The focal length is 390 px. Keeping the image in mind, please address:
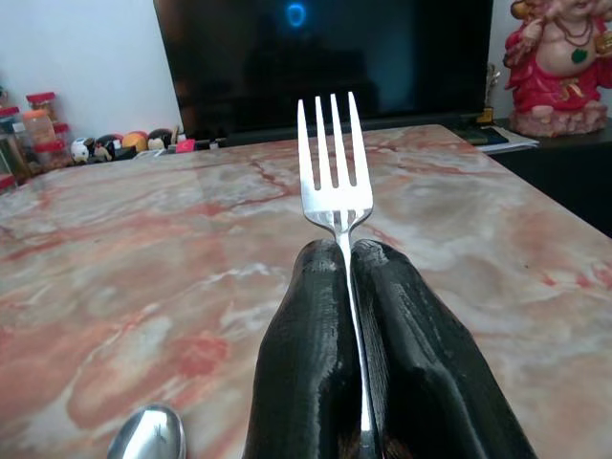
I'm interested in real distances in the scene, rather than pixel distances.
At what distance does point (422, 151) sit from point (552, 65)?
860mm

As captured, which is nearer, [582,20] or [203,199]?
[203,199]

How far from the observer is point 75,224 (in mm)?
547

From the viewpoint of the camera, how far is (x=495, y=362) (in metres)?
0.233

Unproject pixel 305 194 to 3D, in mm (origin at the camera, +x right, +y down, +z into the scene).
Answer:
(1, -10, 132)

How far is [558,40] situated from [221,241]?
1272 millimetres

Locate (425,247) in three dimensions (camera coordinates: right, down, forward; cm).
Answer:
(11.7, 2.3, 36.4)

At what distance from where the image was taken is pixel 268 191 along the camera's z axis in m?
0.560

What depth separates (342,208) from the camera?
126 mm

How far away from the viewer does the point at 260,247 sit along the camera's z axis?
0.406 m

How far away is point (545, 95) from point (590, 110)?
142mm

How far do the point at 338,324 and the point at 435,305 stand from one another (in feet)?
0.061

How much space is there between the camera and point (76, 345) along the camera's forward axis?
29.9cm

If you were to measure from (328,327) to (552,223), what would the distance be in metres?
0.398

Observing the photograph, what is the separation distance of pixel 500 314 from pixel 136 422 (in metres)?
0.241

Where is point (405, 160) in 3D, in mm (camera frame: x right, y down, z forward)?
(166, -100, 613)

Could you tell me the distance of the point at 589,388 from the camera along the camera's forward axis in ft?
0.687

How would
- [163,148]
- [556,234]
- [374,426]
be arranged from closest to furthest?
[374,426] < [556,234] < [163,148]

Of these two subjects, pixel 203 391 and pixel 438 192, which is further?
pixel 438 192

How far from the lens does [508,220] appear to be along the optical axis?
394 mm

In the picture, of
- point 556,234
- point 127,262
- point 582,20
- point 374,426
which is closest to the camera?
point 374,426

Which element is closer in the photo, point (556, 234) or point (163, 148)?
point (556, 234)

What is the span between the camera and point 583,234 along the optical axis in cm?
35.2
